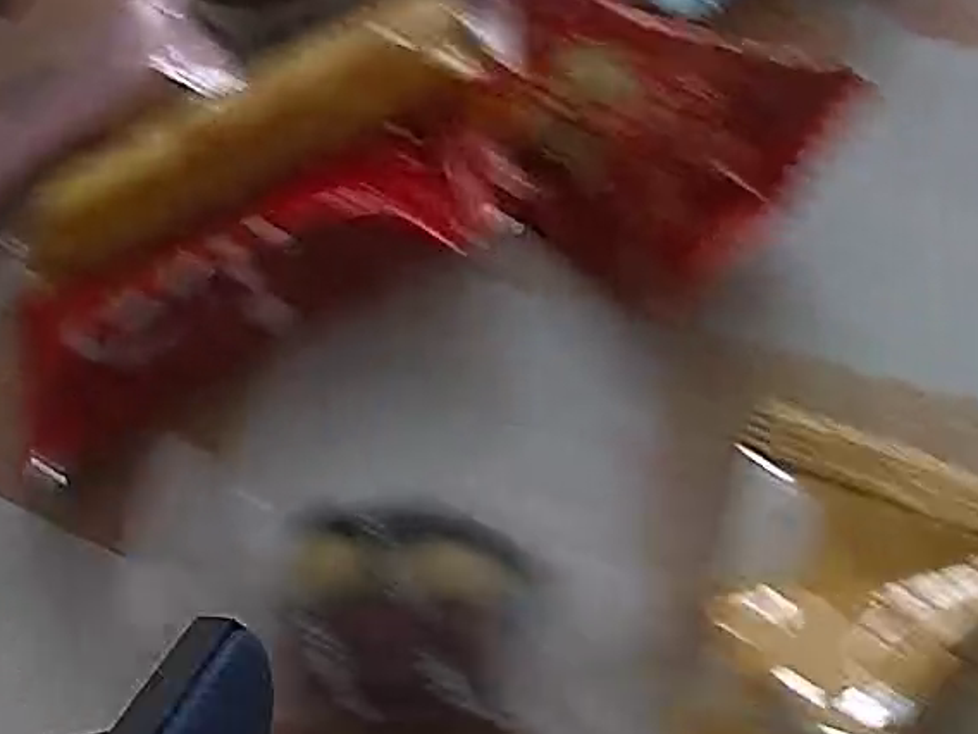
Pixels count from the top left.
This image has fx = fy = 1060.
Operator: If the yellow bar at x=255, y=147 were pushed to the left in the image, would it end up nearer the photo's centre?
Robot: no
Operator: If the camera had to face the yellow bar at x=255, y=147 squarely, which way would it rotate, right or left?
Robot: left
Operator: Which direction, right or left from the camera's perspective, does the red packet at x=668, y=130 travel if someone pushes it directly away from the dark snack at x=402, y=603?
Robot: right
Operator: If my eyes are on the dark snack at x=402, y=603 and I'm where the camera is, should I glance right or left to spot the red bar at x=221, y=302?
Robot: left
Operator: Measuring in pixels up from the bottom edge of the photo, is the dark snack at x=402, y=603 at a lesser height than the yellow bar at x=255, y=147?
Robot: yes
